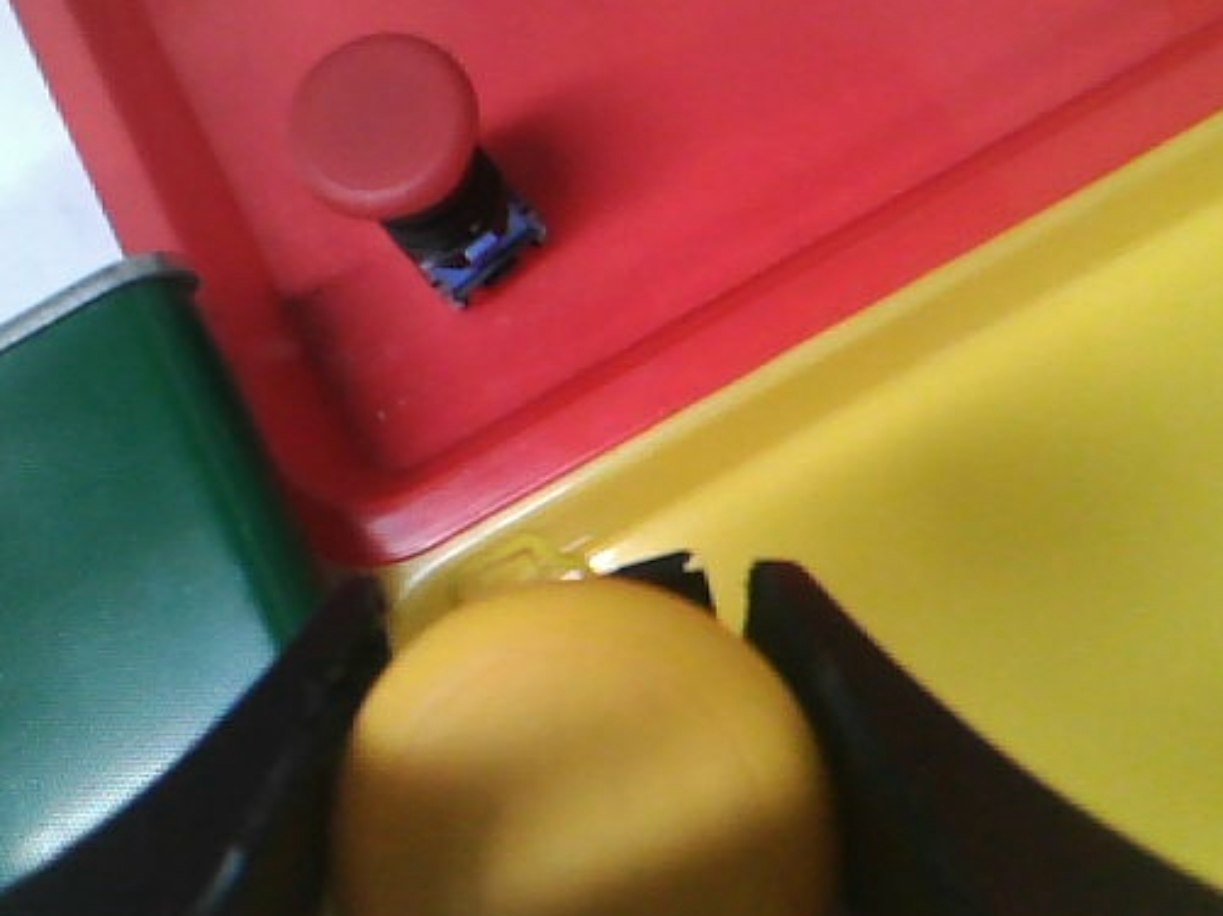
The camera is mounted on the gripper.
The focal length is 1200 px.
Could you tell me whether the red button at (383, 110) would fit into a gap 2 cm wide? no
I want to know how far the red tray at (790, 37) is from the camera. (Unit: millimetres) 305 mm
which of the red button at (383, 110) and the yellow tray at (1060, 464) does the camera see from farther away the yellow tray
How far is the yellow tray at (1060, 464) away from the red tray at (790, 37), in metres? 0.123 m
